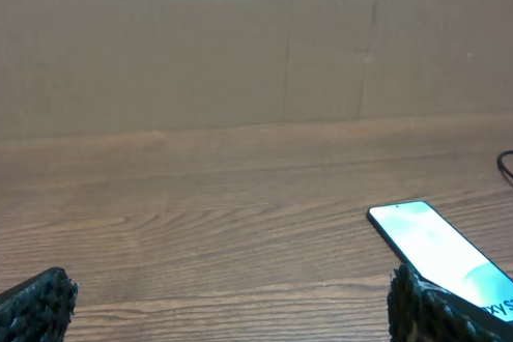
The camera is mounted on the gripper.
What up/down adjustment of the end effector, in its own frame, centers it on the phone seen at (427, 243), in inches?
5.7 inches down

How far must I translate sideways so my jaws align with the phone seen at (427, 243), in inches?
7.6 inches to the right

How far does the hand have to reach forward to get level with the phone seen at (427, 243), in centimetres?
About 19.8 centimetres

